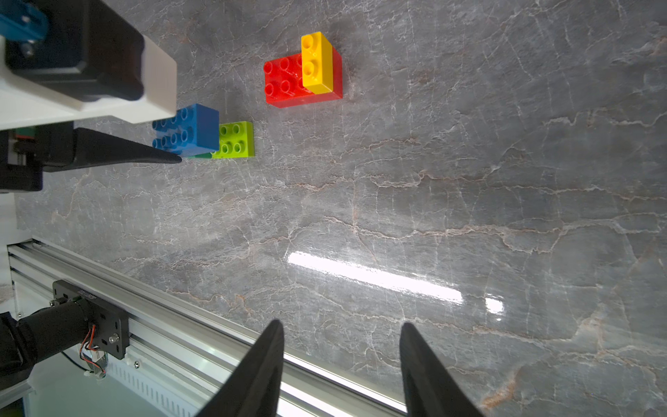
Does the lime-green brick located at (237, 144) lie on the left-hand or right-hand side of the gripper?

Left.

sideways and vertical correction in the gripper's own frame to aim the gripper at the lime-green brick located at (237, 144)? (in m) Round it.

Left: 0.10 meters, up: 0.03 meters.

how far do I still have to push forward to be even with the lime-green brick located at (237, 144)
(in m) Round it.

Around 0.17 meters.

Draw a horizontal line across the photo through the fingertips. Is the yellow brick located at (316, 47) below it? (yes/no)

No.

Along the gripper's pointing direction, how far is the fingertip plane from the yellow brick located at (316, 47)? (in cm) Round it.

Around 12 centimeters.

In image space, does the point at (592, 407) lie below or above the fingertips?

Below.

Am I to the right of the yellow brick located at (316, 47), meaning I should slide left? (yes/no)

Yes.

